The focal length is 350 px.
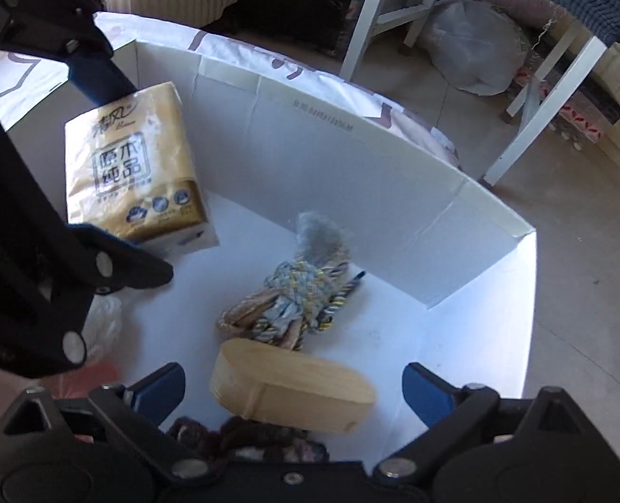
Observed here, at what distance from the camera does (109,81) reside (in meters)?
0.12

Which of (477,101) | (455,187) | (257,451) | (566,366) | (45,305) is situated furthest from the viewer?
(477,101)

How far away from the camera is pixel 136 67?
0.602 ft

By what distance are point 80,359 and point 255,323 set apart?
5.19 inches

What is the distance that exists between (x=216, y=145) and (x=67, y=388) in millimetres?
177

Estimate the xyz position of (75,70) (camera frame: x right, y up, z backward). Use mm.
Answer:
(-90, 74, -103)

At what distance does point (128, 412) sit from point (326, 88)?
37.0cm

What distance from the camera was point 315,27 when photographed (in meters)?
0.67

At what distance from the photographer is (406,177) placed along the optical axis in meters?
0.18

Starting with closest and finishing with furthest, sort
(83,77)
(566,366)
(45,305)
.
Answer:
(45,305) < (83,77) < (566,366)

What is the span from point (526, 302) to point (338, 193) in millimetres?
123

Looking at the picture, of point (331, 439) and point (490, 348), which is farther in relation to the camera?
point (331, 439)

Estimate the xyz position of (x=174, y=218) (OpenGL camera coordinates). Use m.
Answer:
(-0.045, 0.011, -0.112)

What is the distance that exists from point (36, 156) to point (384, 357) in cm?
24.9

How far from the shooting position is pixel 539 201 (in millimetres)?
658

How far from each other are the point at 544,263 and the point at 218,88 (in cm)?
63.5

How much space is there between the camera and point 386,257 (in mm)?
238

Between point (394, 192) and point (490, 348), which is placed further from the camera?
point (394, 192)

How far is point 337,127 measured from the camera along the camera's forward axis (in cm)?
17.8

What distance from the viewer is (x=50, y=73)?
0.31 m

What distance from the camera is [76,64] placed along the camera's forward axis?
0.331 ft

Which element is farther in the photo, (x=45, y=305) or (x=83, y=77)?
(x=83, y=77)

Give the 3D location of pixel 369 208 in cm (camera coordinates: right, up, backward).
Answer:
(3.6, 2.6, -21.1)
